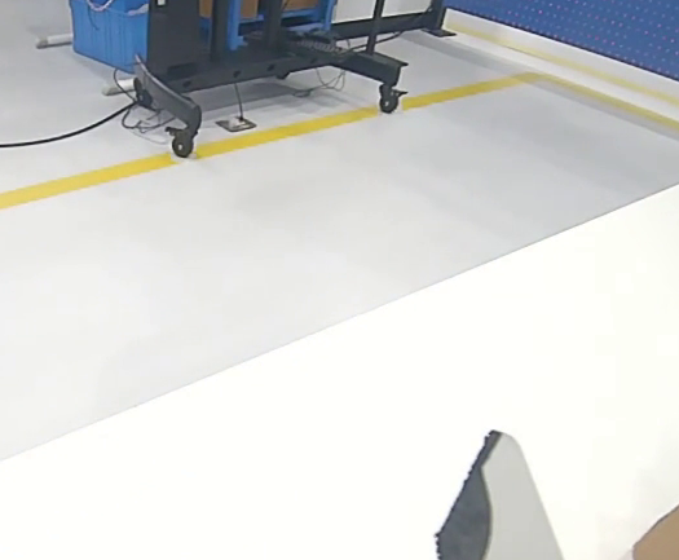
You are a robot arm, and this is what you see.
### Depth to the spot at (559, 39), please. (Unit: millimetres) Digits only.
3500

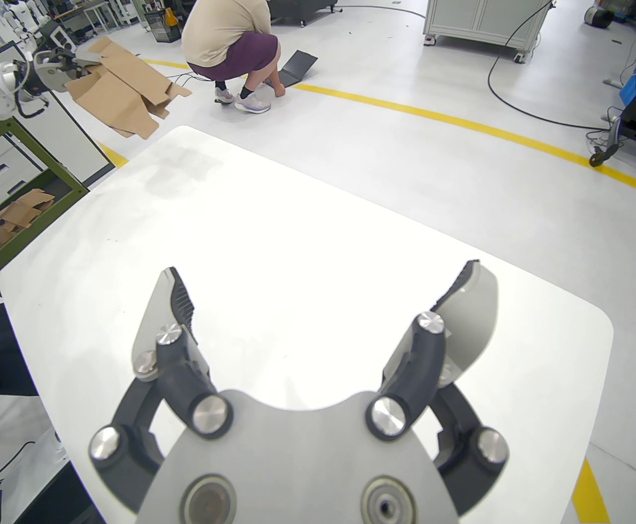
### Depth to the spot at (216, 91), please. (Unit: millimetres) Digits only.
1817

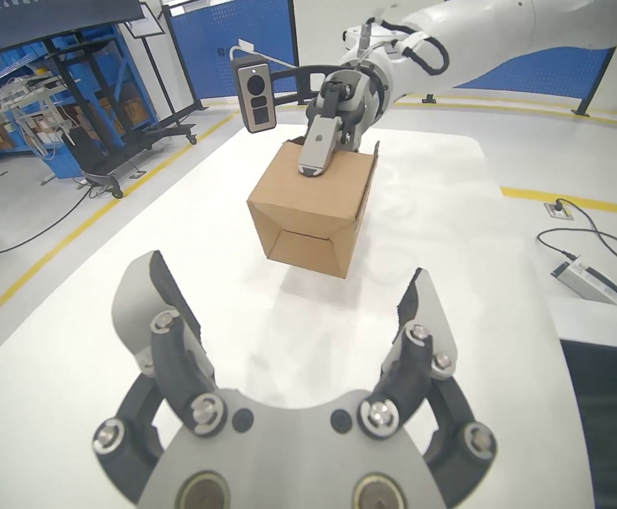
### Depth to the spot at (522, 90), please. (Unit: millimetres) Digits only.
2044

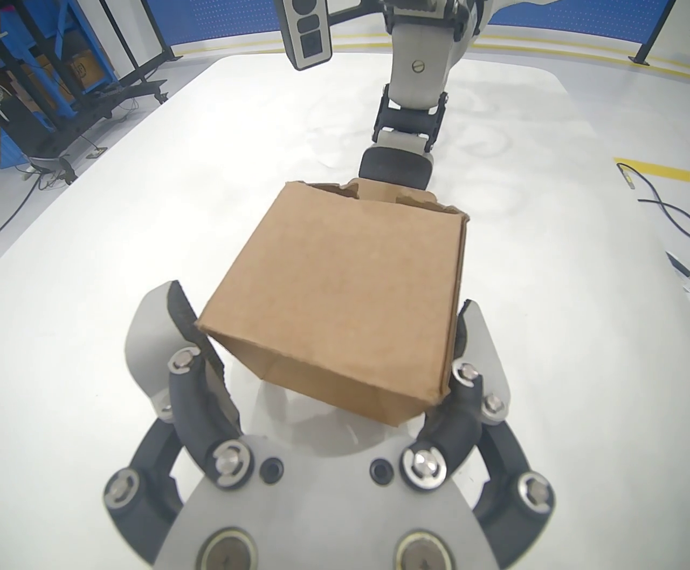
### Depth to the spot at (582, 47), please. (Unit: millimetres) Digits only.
1871

